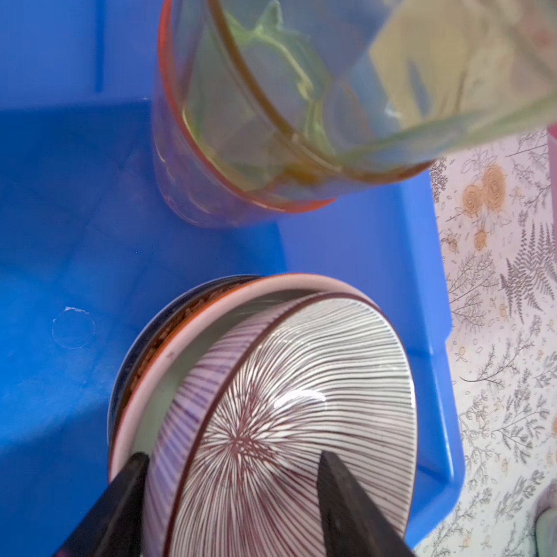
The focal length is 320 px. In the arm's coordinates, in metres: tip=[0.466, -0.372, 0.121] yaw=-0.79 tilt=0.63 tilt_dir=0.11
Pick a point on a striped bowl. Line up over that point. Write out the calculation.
Striped bowl: at (282, 408)
Going straight down, the gripper lands at: (210, 442)
Gap right in the picture ~ 0.028 m
Gap up in the picture ~ 0.007 m
Picture right, in the arm's axes = (cos(yaw), sin(yaw)) = (cos(-0.79), sin(-0.79)) = (0.704, -0.710)
Picture up, in the arm's axes = (-sin(yaw), cos(yaw)) = (0.710, 0.704)
Move = gap right * picture right + gap up * picture up = 0.028 * (0.704, -0.710) + 0.007 * (0.710, 0.704) = (0.025, -0.015) m
Goal = tip + move = (0.466, -0.372) + (0.025, -0.015) = (0.491, -0.387) m
Distance to move = sqrt(0.025**2 + (-0.015)**2) = 0.029 m
Lined up to begin with (within 0.02 m)? 0.029 >= 0.02, so no
